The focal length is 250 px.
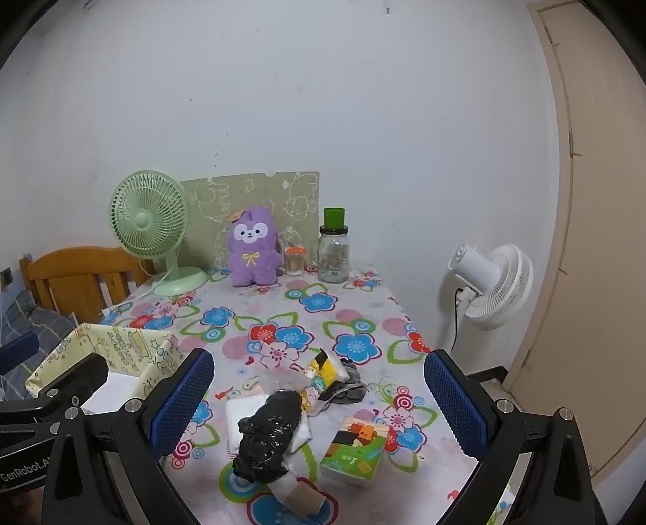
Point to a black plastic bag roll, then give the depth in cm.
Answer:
(267, 433), 18.9 cm

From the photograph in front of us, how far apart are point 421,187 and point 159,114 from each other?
86.6 cm

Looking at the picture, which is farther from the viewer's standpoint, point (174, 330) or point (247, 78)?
point (247, 78)

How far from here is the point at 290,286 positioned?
0.631 m

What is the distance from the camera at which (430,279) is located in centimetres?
84.7

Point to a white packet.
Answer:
(242, 413)

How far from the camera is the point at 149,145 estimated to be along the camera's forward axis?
23.75 inches

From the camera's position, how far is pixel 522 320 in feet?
3.213

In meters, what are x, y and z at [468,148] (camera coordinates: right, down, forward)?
(0.496, -0.399, 0.706)

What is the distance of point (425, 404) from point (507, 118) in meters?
1.023

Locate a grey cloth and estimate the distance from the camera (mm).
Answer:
(349,384), 277 mm

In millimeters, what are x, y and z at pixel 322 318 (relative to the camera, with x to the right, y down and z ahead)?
(-1, 110, 490)

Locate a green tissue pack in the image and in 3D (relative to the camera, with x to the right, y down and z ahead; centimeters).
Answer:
(353, 452), at (3.2, 18.5, 19.8)

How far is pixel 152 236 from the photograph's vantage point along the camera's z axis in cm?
49.1

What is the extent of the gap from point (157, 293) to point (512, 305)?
97.3 cm

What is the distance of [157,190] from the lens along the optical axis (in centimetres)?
46.3

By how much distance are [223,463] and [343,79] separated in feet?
2.909

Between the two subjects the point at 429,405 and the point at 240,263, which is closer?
the point at 429,405

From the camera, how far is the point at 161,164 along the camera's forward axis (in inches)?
24.89

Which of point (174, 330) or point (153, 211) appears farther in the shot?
point (153, 211)

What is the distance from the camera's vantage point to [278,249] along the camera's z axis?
742mm

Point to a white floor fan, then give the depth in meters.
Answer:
(492,281), 0.641 meters
